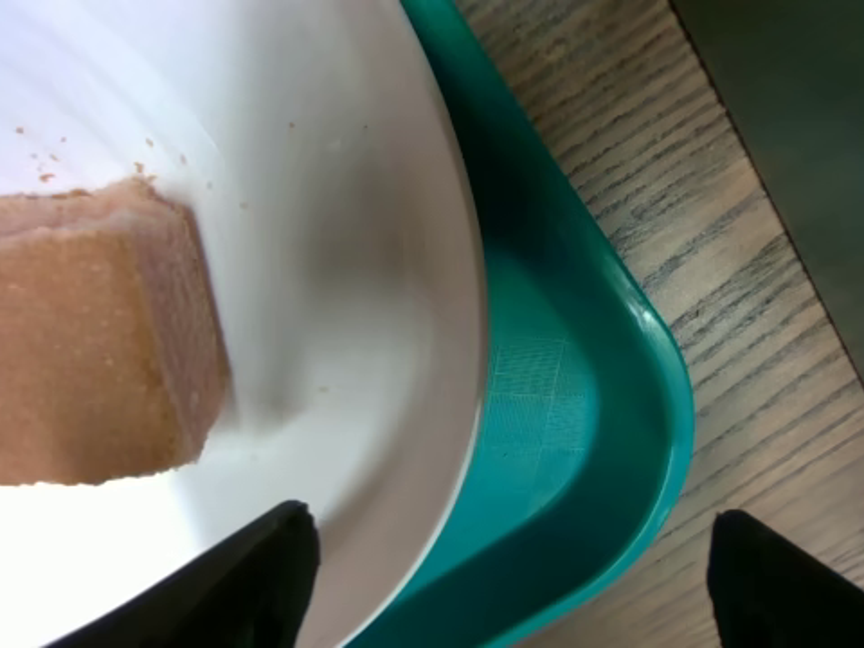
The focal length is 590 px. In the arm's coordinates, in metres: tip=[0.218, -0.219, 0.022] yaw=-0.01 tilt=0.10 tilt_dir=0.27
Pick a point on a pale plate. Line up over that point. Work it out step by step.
Pale plate: at (267, 101)
Spot straight below the gripper: (496, 427)
Offset right in the image ≈ -0.035 m
Offset up in the image ≈ 0.064 m
Image right, in the arm's axes = (cos(yaw), sin(yaw)) = (cos(-0.01), sin(-0.01)) = (1.000, -0.010)
Image up, in the arm's axes = (-sin(yaw), cos(yaw)) = (0.010, 1.000)
Move = offset right × image right + offset up × image up = -0.035 × (1.000, -0.010) + 0.064 × (0.010, 1.000) = (-0.034, 0.064) m
Target = tip + move = (0.218, -0.219) + (-0.034, 0.064) = (0.184, -0.155) m
Distance to move = √((-0.034)² + 0.064²) = 0.072 m
Lined up already (within 0.02 m)? 0.072 ≥ 0.02, so no
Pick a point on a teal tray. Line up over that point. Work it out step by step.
Teal tray: at (575, 477)
Spot straight below the gripper: (496, 427)
Offset right in the image ≈ 0.017 m
Offset up in the image ≈ -0.014 m
Image right, in the arm's axes = (cos(yaw), sin(yaw)) = (cos(-0.01), sin(-0.01)) = (1.000, -0.010)
Image up, in the arm's axes = (-sin(yaw), cos(yaw)) = (0.010, 1.000)
Move = offset right × image right + offset up × image up = 0.017 × (1.000, -0.010) + (-0.014) × (0.010, 1.000) = (0.017, -0.014) m
Target = tip + move = (0.218, -0.219) + (0.017, -0.014) = (0.235, -0.233) m
Distance to move = √(0.017² + (-0.014)²) = 0.022 m
Lined up already (within 0.02 m)? 0.022 ≥ 0.02, so no
